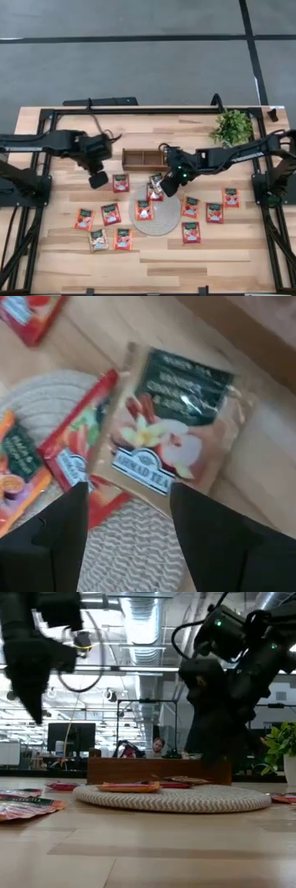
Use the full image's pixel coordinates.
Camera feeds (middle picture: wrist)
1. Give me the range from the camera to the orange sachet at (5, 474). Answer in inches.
7.2 in
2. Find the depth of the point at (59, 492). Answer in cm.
17.0 cm
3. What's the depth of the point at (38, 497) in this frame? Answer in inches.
6.8 in
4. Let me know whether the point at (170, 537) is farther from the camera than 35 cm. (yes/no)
no
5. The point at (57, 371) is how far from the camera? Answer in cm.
17.7 cm
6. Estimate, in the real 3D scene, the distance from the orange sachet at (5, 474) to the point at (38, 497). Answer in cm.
3.4 cm
